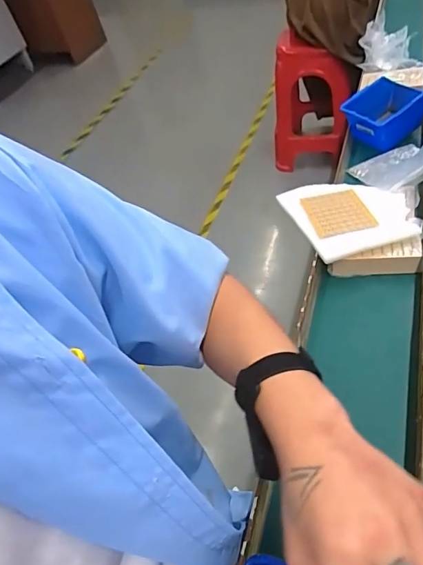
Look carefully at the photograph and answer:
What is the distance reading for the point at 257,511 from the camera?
0.359m

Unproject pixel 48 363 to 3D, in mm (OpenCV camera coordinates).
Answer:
(-71, 40, 212)

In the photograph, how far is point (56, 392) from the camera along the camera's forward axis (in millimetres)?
214

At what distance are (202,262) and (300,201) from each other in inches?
13.66

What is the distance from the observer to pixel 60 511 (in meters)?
0.219

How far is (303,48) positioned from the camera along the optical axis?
183.4cm

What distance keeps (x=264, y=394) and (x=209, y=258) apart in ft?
0.457

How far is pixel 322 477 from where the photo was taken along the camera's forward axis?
0.222 m

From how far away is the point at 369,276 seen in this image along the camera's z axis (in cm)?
57.3

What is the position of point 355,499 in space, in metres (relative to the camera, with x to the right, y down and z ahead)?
(0.077, 0.117, 0.201)

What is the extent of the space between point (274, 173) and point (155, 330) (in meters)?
2.083

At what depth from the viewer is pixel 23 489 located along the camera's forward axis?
206mm

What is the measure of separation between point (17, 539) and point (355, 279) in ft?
1.599

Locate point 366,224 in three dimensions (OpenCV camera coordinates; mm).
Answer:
(218, -76, 591)

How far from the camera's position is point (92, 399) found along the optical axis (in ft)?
0.724

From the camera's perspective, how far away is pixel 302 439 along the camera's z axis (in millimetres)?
255
